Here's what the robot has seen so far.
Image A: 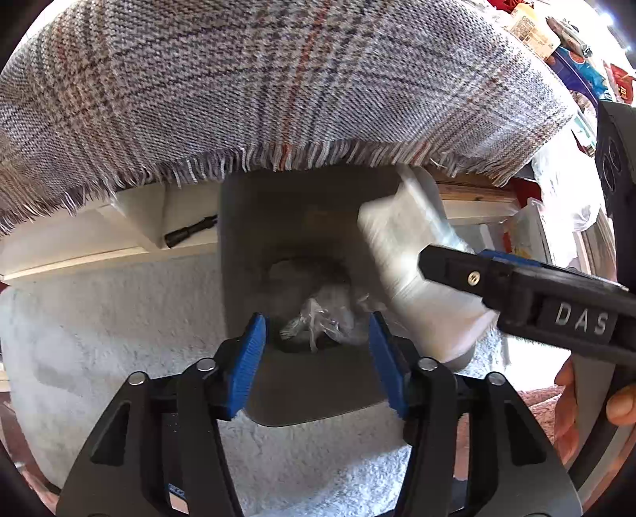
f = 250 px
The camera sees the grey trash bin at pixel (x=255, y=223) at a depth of 6.4 in.
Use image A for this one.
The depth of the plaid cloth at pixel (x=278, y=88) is 4.2 in.
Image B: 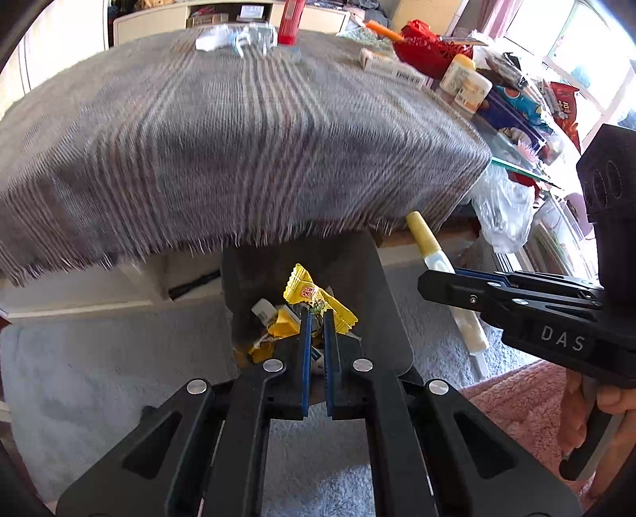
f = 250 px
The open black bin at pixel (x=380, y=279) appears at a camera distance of 11.7 in.
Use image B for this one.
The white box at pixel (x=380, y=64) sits 10.4 in from the camera.
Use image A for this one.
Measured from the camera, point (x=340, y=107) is 5.1 in away.
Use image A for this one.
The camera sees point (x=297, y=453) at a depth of 11.9 in.
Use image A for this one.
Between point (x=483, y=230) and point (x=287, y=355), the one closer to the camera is point (x=287, y=355).
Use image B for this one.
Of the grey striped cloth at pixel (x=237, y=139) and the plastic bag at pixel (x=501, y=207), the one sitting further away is the plastic bag.
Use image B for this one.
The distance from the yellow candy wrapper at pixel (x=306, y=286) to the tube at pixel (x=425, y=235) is 3.2 in.
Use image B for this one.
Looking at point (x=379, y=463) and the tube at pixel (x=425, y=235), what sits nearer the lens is point (x=379, y=463).
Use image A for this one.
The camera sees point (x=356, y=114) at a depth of 5.4 in.
